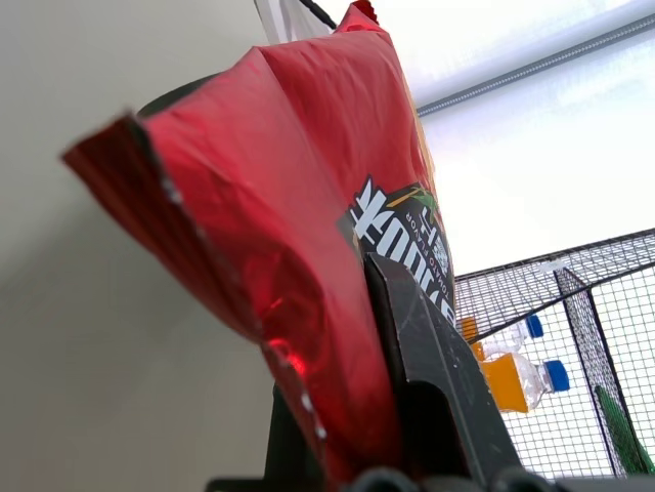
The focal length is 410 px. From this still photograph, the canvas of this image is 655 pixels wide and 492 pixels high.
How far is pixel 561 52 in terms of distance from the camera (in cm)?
75.0

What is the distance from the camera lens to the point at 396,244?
11.8cm

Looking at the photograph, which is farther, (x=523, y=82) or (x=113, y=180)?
(x=523, y=82)

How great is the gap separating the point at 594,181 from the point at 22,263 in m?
0.93

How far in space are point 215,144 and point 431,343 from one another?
50 millimetres

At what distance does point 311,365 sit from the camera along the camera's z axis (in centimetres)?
6.6

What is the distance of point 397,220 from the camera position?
122mm

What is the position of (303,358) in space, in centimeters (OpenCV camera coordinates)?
(-0.4, 1.8, 6.7)

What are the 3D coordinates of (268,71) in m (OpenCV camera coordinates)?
(-0.013, -0.038, 0.086)

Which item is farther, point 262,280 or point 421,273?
point 421,273

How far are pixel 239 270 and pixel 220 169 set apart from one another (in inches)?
0.66

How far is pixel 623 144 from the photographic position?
2.539 ft

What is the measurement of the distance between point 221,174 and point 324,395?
0.04 m

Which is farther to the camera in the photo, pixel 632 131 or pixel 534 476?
pixel 632 131

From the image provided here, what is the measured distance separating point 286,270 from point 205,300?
0.01 meters

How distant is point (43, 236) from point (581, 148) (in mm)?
906

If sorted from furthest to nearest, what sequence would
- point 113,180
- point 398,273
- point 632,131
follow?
point 632,131
point 398,273
point 113,180

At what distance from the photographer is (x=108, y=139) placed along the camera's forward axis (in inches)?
1.93

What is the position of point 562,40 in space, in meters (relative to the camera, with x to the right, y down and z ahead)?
(0.434, -0.383, 0.735)

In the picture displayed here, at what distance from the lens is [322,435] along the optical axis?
6.4 centimetres

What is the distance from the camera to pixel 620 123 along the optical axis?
30.10 inches

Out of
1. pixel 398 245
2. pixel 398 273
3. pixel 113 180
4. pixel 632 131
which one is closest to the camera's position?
pixel 113 180

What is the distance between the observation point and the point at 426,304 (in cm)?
7.4
